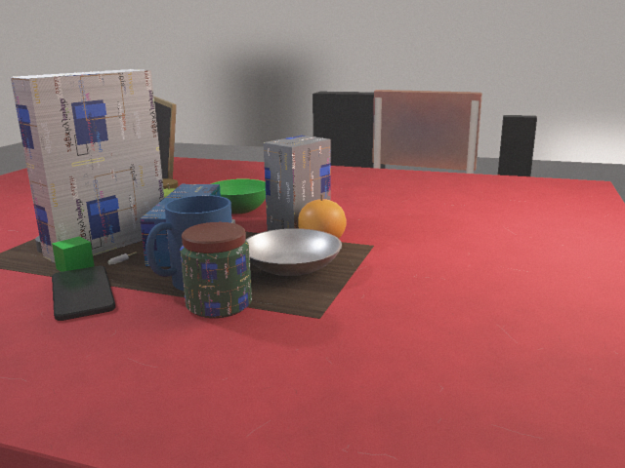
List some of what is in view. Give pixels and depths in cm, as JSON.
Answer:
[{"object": "jar", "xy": [216, 269], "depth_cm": 67.3}, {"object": "box", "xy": [90, 155], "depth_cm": 86.6}]

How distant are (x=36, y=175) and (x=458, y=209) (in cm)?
74.1

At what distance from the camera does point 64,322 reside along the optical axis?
0.70 metres

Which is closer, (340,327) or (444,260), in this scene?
(340,327)

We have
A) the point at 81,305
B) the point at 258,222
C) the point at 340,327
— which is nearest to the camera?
the point at 340,327

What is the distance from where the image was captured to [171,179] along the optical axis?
3.718ft

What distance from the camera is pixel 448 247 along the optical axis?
920 mm

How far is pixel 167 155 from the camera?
3.836 ft

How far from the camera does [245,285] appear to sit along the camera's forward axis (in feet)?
2.31

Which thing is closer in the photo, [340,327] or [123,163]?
[340,327]

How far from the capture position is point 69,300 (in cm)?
73.4

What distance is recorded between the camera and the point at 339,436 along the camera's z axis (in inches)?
19.39

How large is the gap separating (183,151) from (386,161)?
361.4 cm

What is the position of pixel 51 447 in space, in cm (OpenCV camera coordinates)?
(-22.1, 18.0, 48.5)

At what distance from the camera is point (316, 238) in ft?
2.92

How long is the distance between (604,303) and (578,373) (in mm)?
185

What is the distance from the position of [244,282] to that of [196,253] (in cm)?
7.0

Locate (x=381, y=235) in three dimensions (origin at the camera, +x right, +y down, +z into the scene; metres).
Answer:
(0.117, 0.002, 0.978)
